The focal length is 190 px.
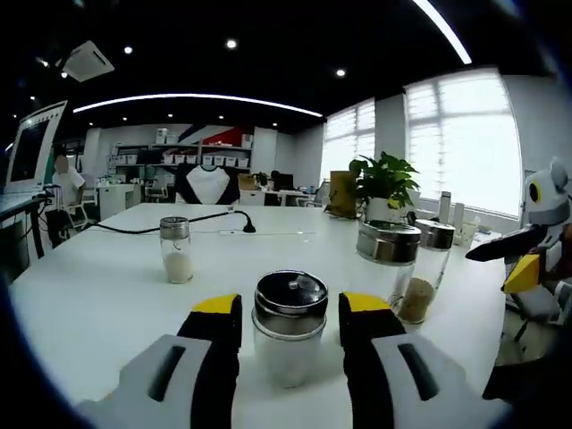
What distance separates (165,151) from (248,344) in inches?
219.53

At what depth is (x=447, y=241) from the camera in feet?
0.478

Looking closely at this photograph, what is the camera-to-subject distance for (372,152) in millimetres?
2902

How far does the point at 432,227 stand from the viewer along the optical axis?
15.6 cm

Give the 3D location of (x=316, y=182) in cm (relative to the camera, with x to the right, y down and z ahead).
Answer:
(60.3, -72.6, 455.5)

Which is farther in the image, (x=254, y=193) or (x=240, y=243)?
(x=254, y=193)

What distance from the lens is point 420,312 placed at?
0.160m

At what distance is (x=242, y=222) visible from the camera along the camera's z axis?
2.104 feet

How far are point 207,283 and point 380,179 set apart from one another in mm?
830

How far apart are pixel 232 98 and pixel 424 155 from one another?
11.386 feet

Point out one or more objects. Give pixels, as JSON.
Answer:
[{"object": "upright clear glass seasoning bottle", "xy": [288, 329]}, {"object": "white table", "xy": [99, 286]}]

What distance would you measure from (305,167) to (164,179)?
3.929 metres

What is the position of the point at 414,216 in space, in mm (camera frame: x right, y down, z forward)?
(576, 21, 753)

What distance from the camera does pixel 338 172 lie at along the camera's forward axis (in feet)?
3.320

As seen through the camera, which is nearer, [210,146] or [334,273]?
[334,273]

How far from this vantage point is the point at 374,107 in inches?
108.65

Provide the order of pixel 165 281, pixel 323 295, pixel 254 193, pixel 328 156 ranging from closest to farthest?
pixel 323 295, pixel 165 281, pixel 254 193, pixel 328 156

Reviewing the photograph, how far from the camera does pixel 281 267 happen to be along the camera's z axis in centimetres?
32.1
